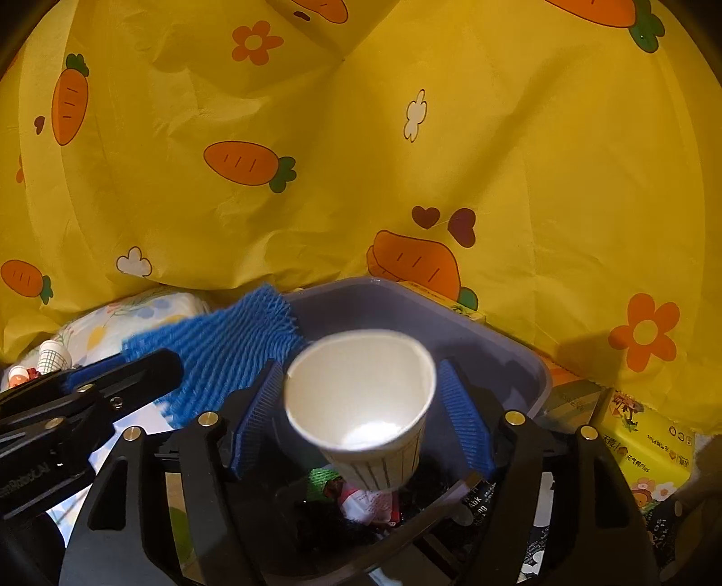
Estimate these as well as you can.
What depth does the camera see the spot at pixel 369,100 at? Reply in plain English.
The depth is 35.0 cm.
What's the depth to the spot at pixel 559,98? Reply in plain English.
It's 15.2 cm away.
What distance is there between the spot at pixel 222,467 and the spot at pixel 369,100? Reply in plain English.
Close to 45.4 cm.
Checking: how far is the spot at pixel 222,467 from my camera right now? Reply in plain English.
The spot at pixel 222,467 sits about 6.0 cm away.
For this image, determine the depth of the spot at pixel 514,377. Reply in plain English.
18.7 cm.
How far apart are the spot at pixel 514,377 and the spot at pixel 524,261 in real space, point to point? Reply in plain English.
roughly 14.2 cm
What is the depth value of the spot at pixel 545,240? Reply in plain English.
I'd estimate 23.4 cm.
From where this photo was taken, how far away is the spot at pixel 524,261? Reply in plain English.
26.6 cm from the camera.
